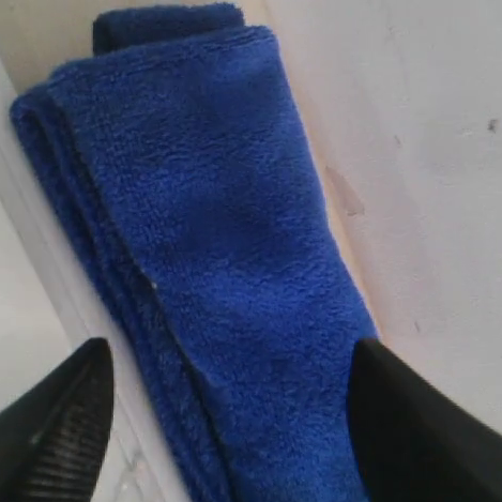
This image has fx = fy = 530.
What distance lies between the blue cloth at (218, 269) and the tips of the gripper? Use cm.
3 cm.
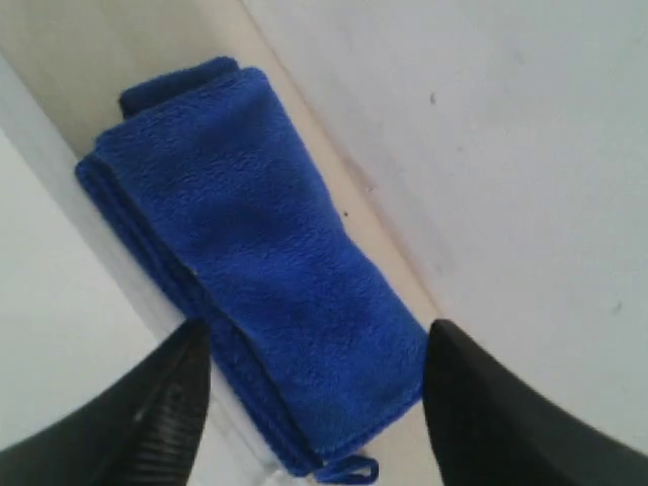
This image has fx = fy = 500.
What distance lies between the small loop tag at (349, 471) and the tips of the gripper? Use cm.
12 cm.
